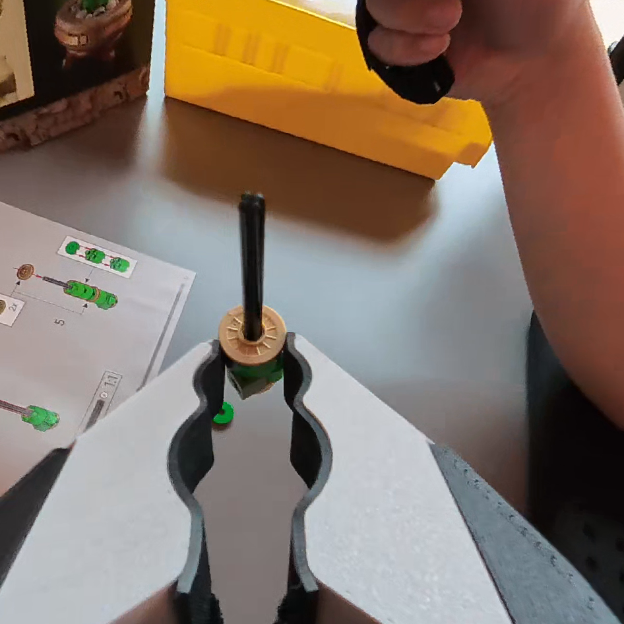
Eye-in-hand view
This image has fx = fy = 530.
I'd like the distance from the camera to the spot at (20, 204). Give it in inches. 14 in.
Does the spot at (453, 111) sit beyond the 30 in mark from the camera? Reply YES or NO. NO.
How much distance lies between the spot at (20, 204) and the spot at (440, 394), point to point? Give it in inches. 13 in.
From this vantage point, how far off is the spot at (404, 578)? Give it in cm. 7 cm.
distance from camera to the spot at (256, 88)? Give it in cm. 47 cm.
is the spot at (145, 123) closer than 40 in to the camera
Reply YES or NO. YES.
